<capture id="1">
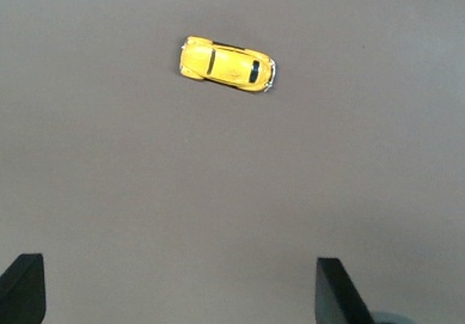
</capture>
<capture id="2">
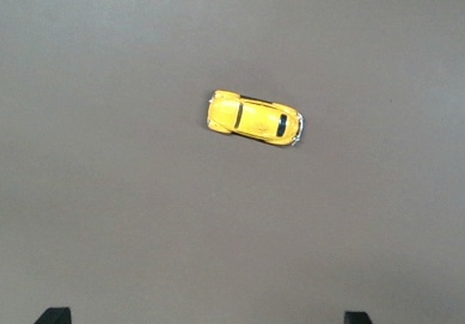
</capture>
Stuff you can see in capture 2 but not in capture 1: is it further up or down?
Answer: Up
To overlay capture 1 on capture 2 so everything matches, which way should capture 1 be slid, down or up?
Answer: Down
